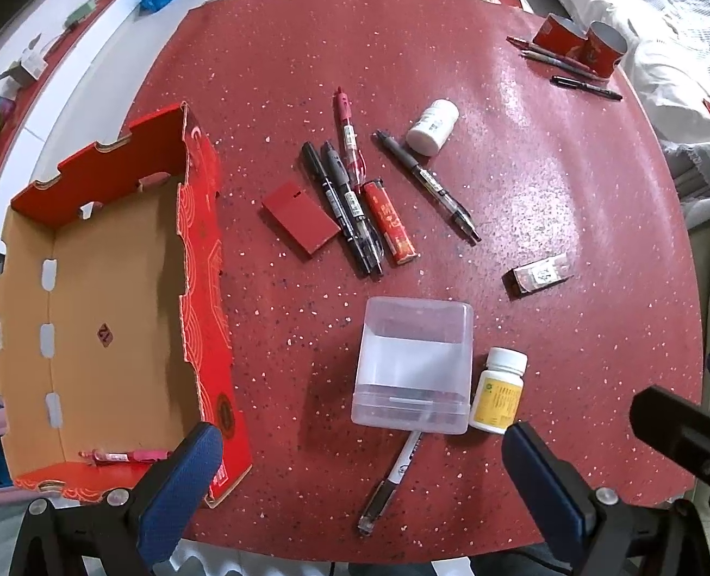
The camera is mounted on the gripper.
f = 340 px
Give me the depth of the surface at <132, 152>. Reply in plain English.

Roughly 9.3 inches.

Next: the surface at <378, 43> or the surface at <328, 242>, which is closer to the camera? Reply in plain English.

The surface at <328, 242> sits closer.

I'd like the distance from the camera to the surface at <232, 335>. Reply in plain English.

Around 10.6 inches.

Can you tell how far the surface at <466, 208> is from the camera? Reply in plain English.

Looks like 11.6 inches.

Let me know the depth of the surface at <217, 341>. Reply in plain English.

The depth is 9.1 inches.

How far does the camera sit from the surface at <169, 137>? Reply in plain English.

Close to 9.4 inches.

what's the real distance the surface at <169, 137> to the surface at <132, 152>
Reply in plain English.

roughly 1.5 inches

